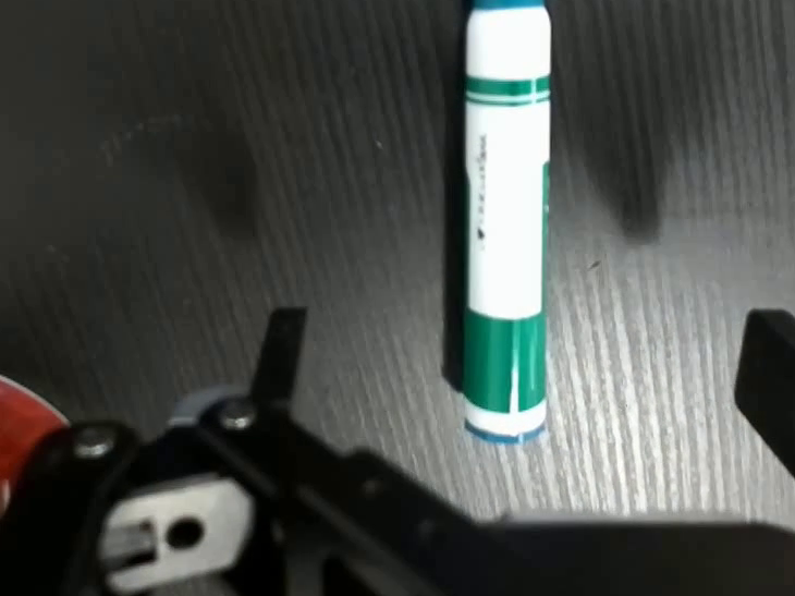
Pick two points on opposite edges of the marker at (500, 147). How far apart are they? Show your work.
Physical size ≈ 1.7 cm
Endpoints: (467, 147), (548, 147)
Size in pixels = 548 − 467 = 81 px
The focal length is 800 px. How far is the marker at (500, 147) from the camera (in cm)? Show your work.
Distance from the camera = focal length × physical size / size in pixels = 800 × 1.7 / 81 = 16.8 cm
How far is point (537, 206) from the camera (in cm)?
17.1
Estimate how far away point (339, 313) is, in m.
0.196
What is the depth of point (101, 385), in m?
0.200
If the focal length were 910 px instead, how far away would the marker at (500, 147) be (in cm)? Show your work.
Distance from the camera = focal length × physical size / size in pixels = 910 × 1.7 / 81 = 19.1 cm
